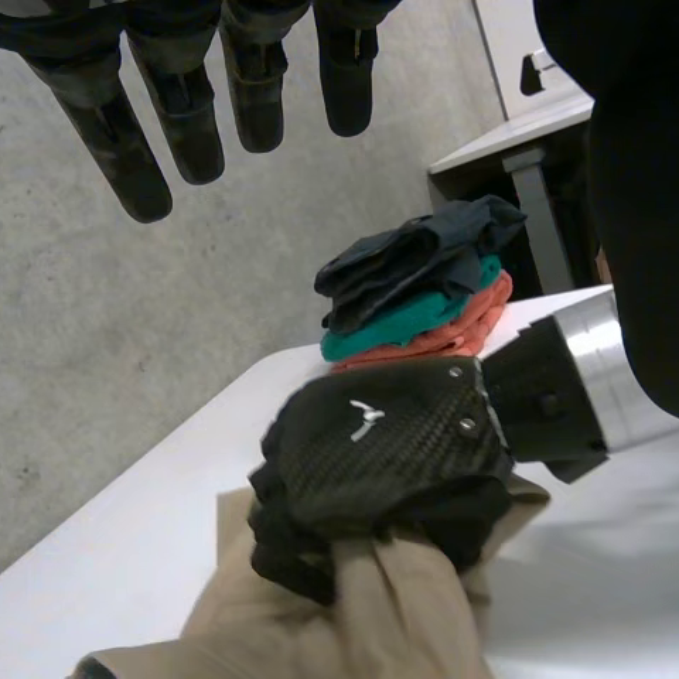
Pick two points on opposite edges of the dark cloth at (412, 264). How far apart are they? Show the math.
Actual size ~ 26.1 cm
Edges: (323, 294), (521, 228)
Size in the image = sqrt((521 - 323)**2 + (294 - 228)**2) = 209 px
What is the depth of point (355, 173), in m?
1.37
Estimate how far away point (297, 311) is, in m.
1.10
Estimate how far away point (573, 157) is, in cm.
171.6
